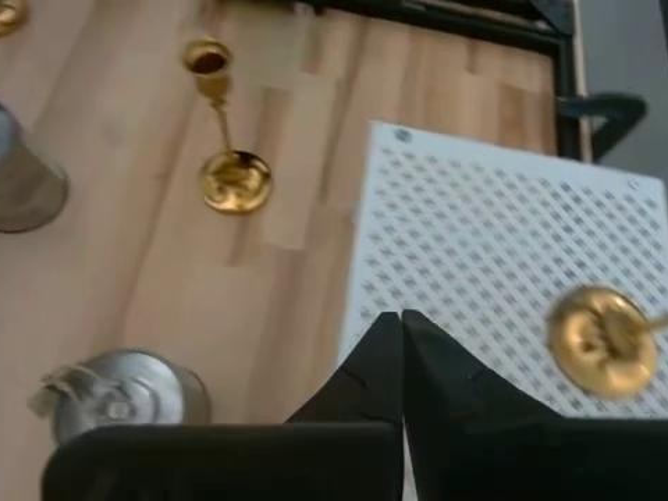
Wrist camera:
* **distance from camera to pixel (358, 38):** 20.5 inches
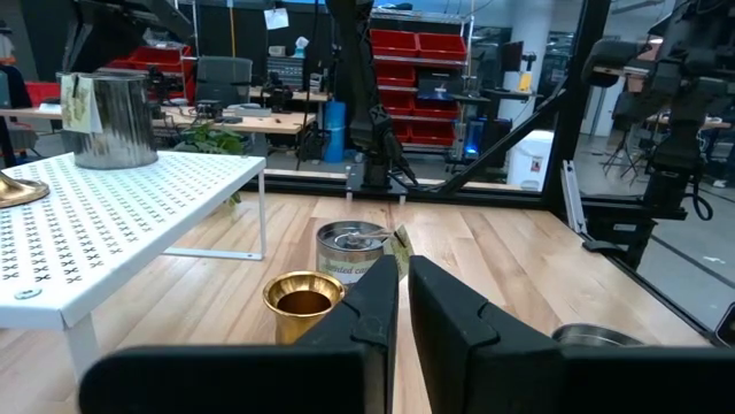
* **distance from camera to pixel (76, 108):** 13.4 inches
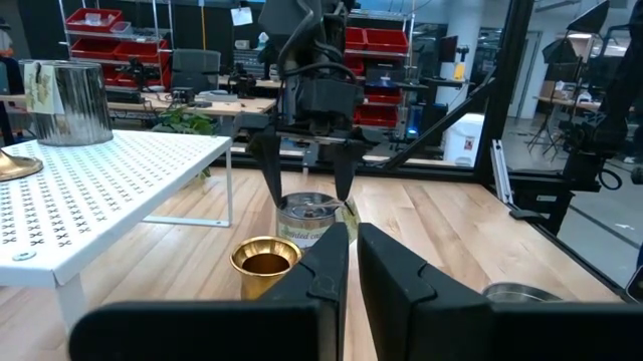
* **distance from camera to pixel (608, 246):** 84.4 inches
